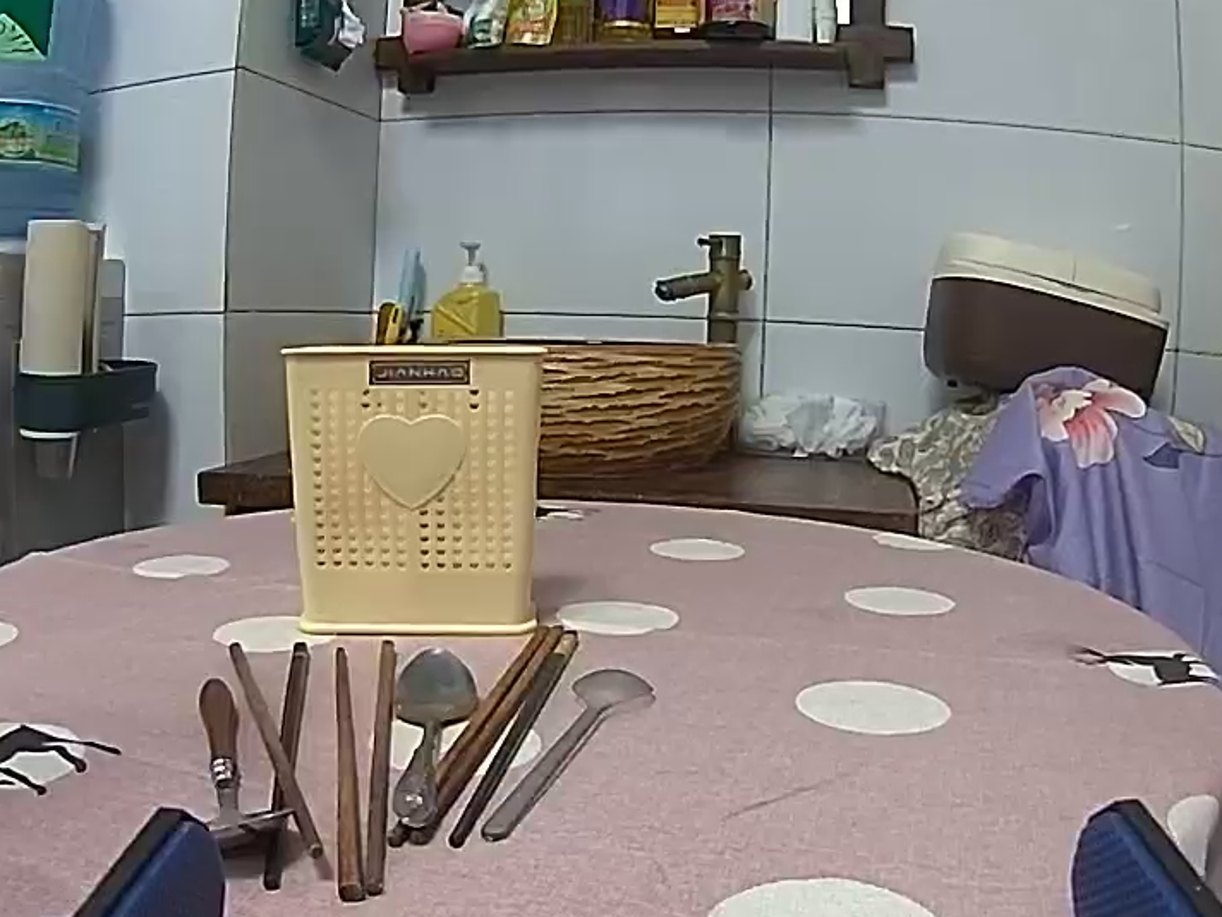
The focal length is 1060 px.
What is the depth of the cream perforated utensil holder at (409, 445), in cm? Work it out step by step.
Real span: about 12.9 cm
Opposite edges: (294, 489), (534, 489)
Apparent span = 534 - 294 = 240 px
Depth = focal length * real span / apparent span = 1060 * 12.9 / 240 = 57.0 cm
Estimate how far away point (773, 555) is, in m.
0.783
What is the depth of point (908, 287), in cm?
139.4
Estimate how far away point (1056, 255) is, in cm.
117.5
